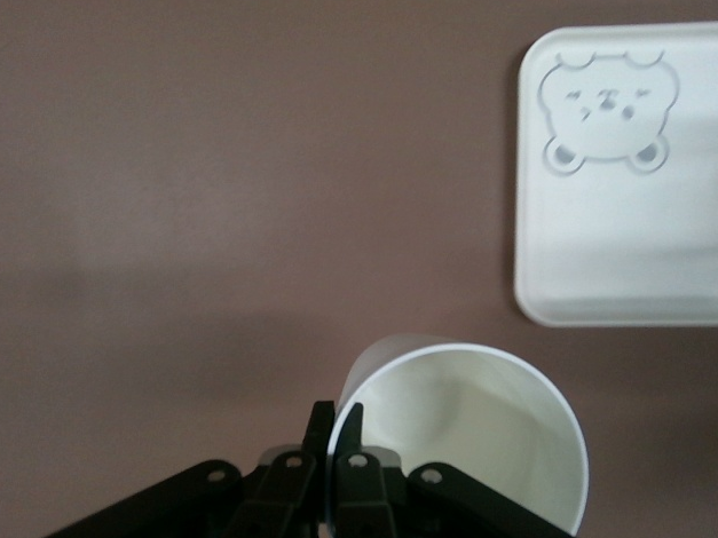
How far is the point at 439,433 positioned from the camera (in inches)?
8.13

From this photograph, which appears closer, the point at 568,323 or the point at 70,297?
the point at 568,323

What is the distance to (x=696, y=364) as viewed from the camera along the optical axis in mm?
349

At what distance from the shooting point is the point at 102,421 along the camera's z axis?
1.267 feet

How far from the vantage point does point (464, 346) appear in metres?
0.139

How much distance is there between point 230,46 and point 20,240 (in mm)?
241

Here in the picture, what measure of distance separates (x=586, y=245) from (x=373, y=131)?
189 millimetres

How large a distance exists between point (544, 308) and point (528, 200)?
86 millimetres

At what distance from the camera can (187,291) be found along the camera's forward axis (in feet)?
1.216

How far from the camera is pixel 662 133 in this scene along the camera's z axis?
1.094 ft

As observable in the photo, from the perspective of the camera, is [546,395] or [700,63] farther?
[700,63]

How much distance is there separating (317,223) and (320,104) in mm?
93

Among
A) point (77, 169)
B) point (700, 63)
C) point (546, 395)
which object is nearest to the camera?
point (546, 395)

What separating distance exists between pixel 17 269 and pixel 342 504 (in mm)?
408

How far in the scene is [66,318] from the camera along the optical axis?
38.0 cm

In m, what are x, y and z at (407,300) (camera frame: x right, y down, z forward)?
(0.039, 0.026, 0.360)

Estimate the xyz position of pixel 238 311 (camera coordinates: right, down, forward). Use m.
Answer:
(-0.100, 0.036, 0.369)

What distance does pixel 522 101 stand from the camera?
335 mm

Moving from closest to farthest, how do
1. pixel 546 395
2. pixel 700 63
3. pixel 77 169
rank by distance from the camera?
pixel 546 395
pixel 700 63
pixel 77 169

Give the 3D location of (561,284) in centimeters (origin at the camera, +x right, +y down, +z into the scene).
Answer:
(16.0, 1.2, 34.8)

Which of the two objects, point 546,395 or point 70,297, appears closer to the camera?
point 546,395

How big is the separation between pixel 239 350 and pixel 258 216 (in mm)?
113

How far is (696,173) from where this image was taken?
33.5 centimetres
